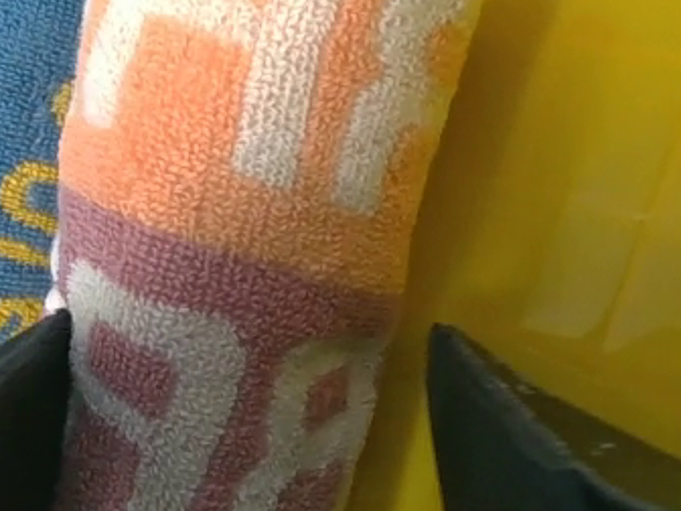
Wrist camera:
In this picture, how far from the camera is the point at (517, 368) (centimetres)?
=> Somewhere near 14.3 centimetres.
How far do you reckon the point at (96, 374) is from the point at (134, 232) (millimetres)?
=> Around 24 millimetres.
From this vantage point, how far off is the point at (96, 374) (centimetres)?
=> It's roughly 12.4 centimetres from the lens.
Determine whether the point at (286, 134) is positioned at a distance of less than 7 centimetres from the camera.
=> No
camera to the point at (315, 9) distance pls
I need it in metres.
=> Roughly 0.113 metres from the viewpoint.
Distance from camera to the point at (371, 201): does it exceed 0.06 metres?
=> Yes
